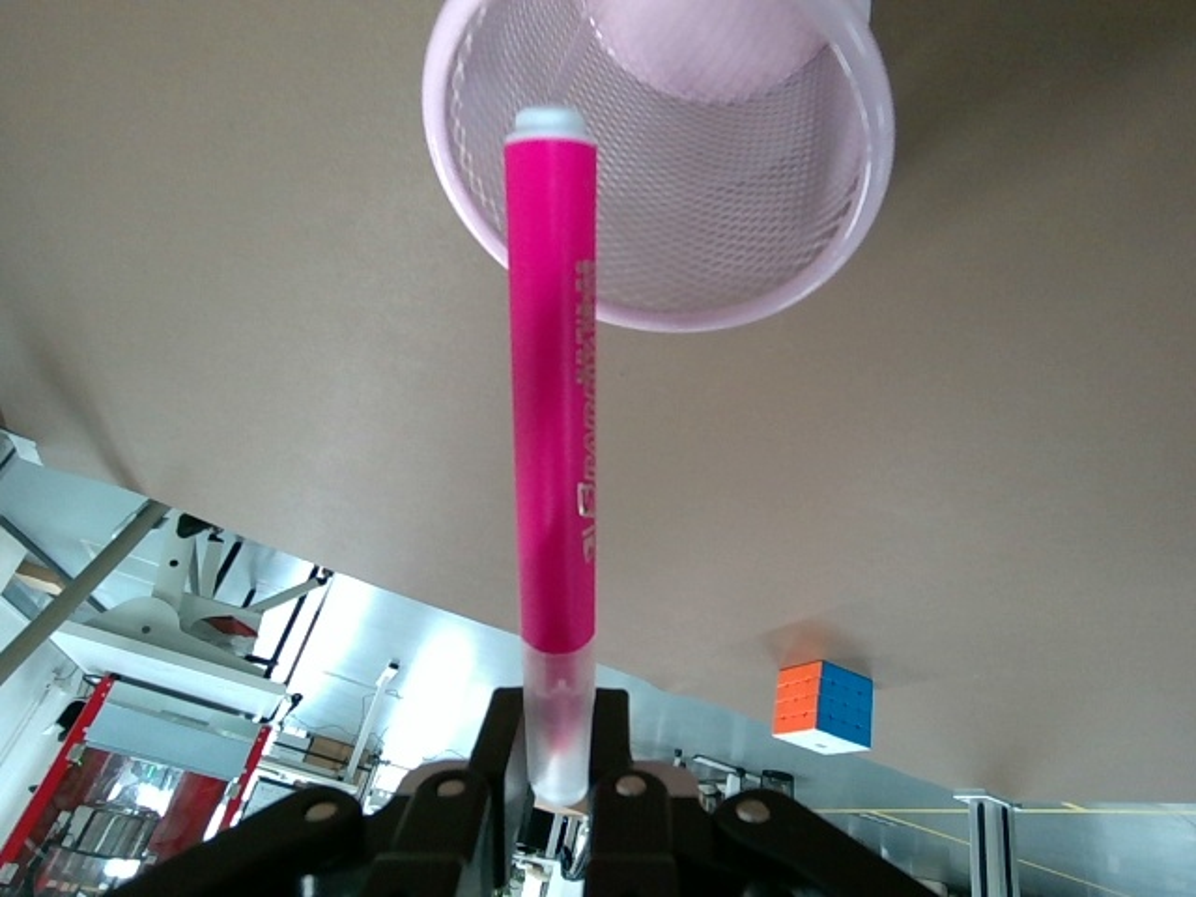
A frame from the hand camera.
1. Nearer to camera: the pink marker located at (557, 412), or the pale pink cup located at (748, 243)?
The pink marker
